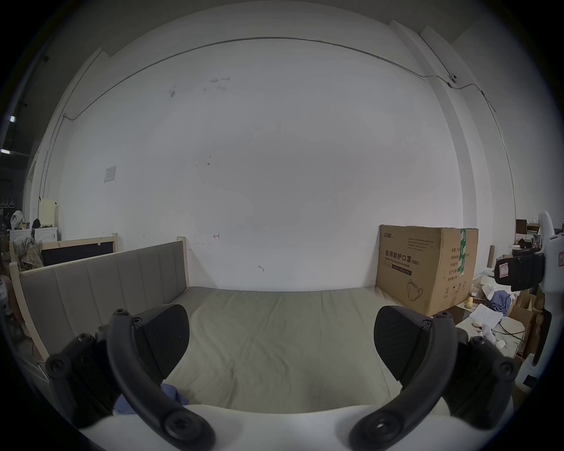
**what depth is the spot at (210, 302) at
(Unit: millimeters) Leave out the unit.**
897

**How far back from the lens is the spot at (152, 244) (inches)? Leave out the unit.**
45.1

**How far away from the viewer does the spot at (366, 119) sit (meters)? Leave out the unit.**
1.167

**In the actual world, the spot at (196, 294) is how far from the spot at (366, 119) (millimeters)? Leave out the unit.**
1956

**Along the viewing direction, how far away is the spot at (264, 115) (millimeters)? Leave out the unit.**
1152

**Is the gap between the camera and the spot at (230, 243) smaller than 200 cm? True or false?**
True

